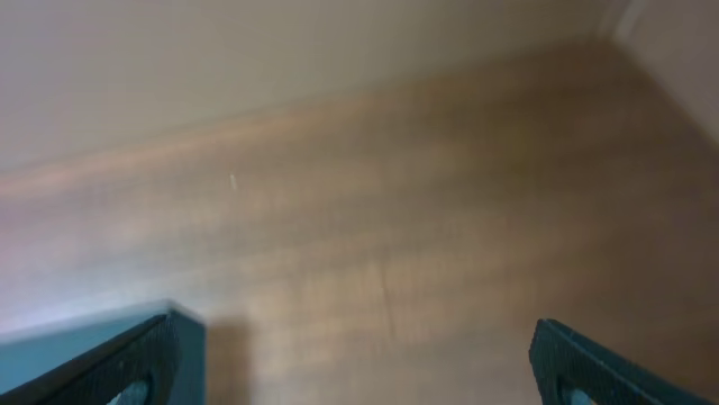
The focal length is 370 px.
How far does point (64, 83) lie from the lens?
46.9 cm

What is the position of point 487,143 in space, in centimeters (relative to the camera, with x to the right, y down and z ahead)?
(18.8, -8.3, 52.2)

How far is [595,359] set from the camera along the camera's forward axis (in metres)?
0.07

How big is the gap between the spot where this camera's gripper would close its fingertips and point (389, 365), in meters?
0.33

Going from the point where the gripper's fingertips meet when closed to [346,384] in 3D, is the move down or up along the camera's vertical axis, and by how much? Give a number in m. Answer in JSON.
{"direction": "down", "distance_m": 0.157}

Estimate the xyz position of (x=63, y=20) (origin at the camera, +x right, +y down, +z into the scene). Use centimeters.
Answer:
(-33.1, -20.4, 40.8)

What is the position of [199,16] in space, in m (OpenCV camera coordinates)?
(-0.190, -0.225, 0.440)

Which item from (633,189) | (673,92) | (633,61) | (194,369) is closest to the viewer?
(194,369)

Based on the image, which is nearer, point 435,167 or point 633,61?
point 435,167

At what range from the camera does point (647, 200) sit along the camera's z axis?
454 mm

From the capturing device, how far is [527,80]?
1.897 ft

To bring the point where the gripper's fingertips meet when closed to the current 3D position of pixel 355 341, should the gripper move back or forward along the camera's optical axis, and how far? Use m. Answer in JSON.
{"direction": "forward", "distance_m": 0.308}

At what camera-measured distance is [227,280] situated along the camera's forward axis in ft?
1.49

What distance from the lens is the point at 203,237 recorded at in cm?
48.6

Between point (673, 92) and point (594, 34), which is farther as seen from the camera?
point (594, 34)

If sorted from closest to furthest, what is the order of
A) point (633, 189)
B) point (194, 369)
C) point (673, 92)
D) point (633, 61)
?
point (194, 369), point (633, 189), point (673, 92), point (633, 61)

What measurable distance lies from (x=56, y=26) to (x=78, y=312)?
339 millimetres

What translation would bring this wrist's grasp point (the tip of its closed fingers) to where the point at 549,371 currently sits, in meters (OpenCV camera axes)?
(0.046, 0.006, -0.009)

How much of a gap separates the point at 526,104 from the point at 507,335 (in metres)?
0.35

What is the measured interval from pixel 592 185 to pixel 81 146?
2.434ft

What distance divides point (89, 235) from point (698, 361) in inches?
29.05

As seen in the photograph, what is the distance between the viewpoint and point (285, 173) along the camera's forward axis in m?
0.53

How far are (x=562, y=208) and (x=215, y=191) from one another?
469mm

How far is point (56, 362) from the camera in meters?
0.34

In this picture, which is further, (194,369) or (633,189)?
(633,189)

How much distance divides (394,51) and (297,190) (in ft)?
0.85

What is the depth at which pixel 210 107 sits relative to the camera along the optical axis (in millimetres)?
556
